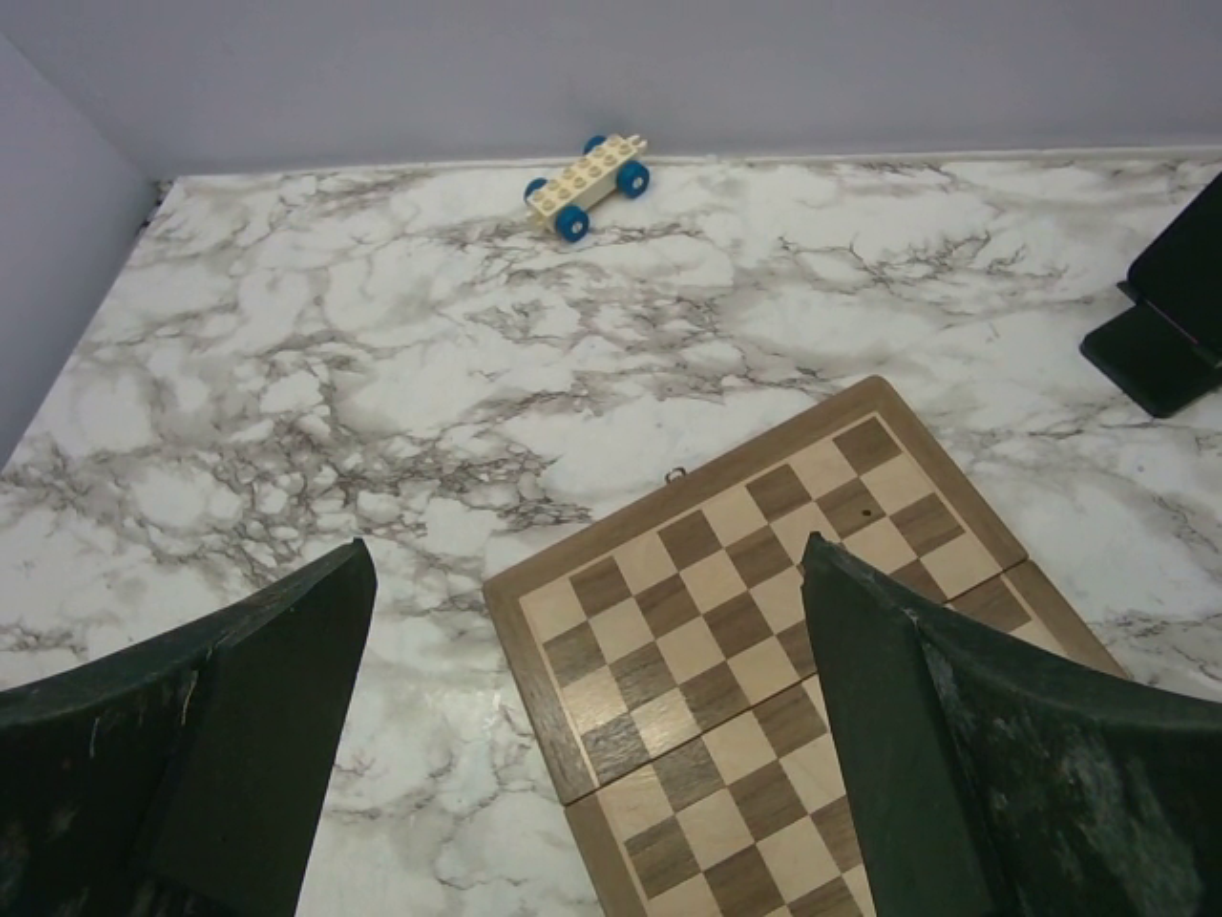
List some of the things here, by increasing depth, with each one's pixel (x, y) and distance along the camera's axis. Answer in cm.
- wooden chessboard: [659, 656], 42.9 cm
- black plastic object: [1165, 352], 45.5 cm
- toy car base: [562, 203], 60.6 cm

